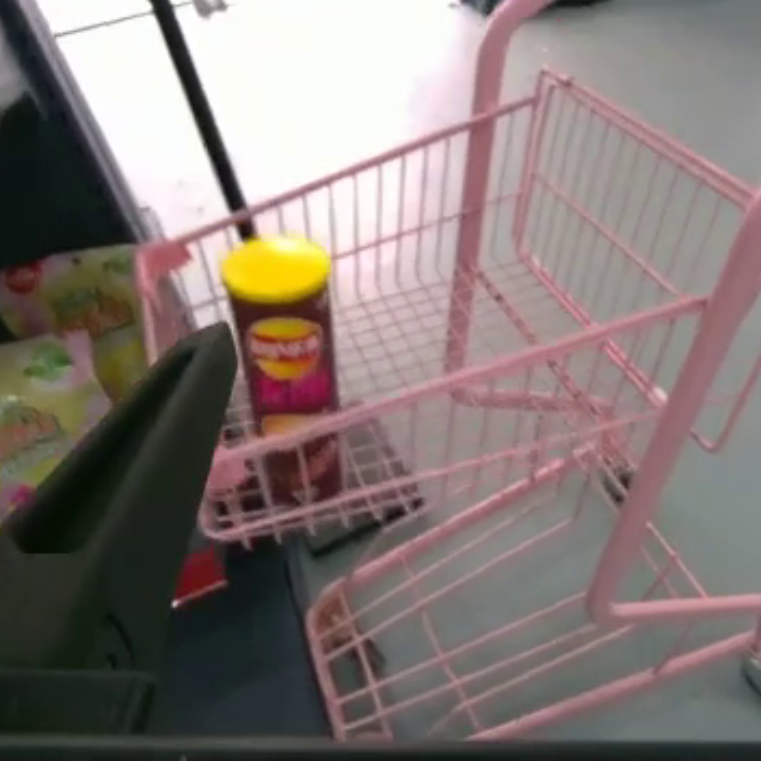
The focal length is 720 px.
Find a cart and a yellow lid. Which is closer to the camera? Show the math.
Cart: at (597, 286), depth: about 176.8 cm
Yellow lid: at (275, 271), depth: about 46.0 cm
Compare the depths: 46.0 < 176.8
Closer: yellow lid
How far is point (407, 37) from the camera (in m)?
2.957
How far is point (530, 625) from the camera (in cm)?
110.3
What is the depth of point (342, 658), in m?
1.051
